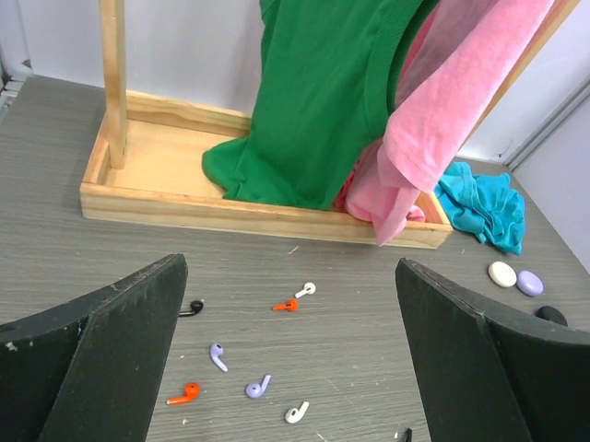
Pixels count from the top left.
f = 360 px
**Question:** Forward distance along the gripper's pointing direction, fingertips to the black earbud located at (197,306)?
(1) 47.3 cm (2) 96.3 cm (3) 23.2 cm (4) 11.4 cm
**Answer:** 4

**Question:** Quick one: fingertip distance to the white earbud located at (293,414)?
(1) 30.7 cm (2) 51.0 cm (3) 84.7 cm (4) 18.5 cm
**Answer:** 1

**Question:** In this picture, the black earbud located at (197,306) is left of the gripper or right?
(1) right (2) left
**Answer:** 2

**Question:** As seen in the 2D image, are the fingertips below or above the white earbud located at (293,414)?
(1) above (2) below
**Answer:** 1

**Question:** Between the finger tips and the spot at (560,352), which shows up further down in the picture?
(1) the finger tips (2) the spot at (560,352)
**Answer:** 2

